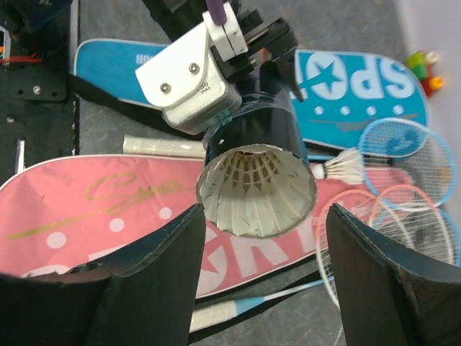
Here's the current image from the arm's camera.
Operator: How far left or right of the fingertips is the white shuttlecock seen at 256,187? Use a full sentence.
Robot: The left-right offset of the white shuttlecock seen at 256,187 with respect to the end effector is 0.6 cm to the left.
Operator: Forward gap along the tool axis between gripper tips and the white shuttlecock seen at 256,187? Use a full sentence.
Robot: The white shuttlecock seen at 256,187 lies ahead of the gripper tips, along the gripper axis, by 3.5 cm.
